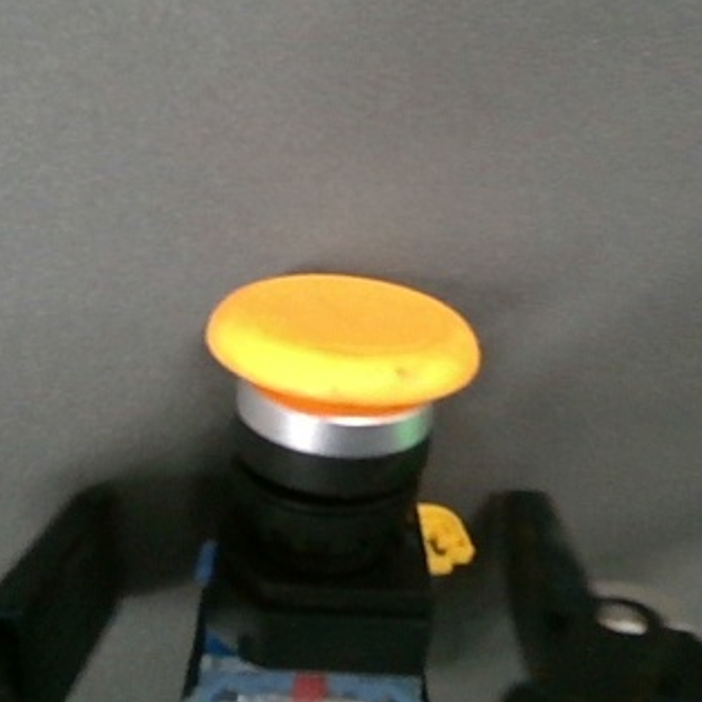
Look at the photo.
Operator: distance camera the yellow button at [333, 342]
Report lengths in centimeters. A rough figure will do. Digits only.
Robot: 12
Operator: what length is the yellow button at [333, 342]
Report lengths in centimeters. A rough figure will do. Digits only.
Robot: 4
